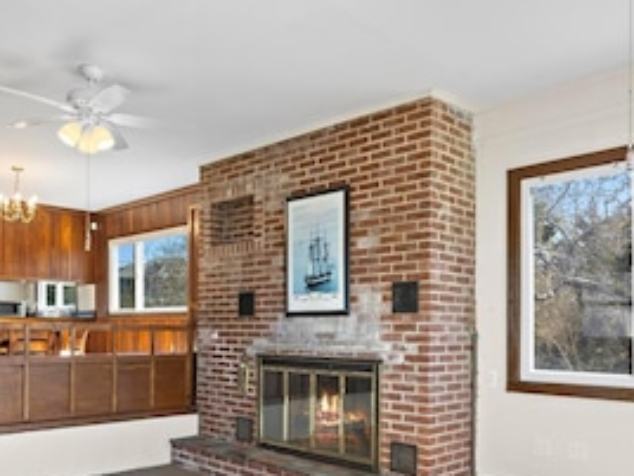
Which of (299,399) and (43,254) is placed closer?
(299,399)

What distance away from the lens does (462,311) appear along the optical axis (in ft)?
15.3

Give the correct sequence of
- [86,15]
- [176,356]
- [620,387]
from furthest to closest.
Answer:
[176,356]
[620,387]
[86,15]

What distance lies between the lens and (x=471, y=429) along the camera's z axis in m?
4.58

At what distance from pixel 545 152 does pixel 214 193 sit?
2.90 metres

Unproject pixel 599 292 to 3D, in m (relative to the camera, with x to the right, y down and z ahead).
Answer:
(1.82, 0.38, 4.34)

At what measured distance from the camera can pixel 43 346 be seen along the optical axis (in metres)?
6.69

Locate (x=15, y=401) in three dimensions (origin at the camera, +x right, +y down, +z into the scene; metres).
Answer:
(-2.44, 1.32, 4.95)

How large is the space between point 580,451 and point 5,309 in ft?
23.1

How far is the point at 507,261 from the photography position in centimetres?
467

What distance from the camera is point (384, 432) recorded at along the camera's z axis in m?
4.45

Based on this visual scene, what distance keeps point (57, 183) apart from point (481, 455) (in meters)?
5.43

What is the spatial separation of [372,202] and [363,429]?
1.64 metres

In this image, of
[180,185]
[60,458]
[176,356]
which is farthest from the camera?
[180,185]

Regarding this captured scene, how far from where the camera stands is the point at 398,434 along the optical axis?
437 centimetres

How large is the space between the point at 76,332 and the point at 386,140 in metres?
3.64

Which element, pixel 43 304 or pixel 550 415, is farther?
pixel 43 304

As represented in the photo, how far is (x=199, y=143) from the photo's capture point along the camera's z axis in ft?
18.9

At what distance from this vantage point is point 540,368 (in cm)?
448

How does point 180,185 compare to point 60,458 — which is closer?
point 60,458

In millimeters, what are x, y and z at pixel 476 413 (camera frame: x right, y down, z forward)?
(1133, 1273, 4608)

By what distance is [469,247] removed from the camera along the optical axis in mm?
4762

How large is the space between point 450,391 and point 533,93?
208 cm
